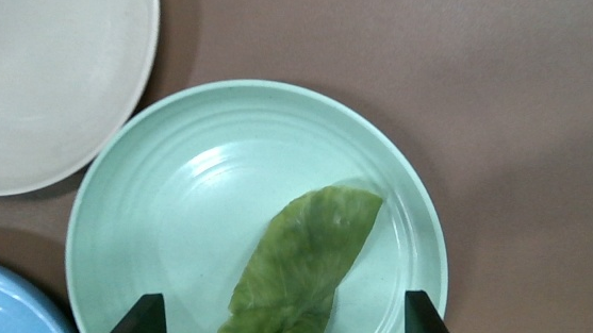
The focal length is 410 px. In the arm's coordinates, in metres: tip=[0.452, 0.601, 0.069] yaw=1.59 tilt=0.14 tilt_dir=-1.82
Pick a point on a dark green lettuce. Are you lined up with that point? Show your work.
Dark green lettuce: pixel (295, 289)
Going straight down, the gripper lands at: (301, 263)
Offset right in the picture ~ -0.003 m
Offset up in the picture ~ -0.014 m
Picture right, in the arm's axes = (cos(yaw), sin(yaw)) = (cos(1.59), sin(1.59)) = (-0.019, 1.000)
Picture up, in the arm's axes = (-sin(yaw), cos(yaw)) = (-1.000, -0.019)
Move = offset right * picture right + offset up * picture up = -0.003 * (-0.019, 1.000) + (-0.014) * (-1.000, -0.019) = (0.014, -0.003) m
New position = tip + move = (0.452, 0.601) + (0.014, -0.003) = (0.466, 0.598) m
Distance to move = sqrt(0.014**2 + (-0.003)**2) = 0.014 m
Lined up (within 0.02 m)? 0.014 < 0.02, so yes
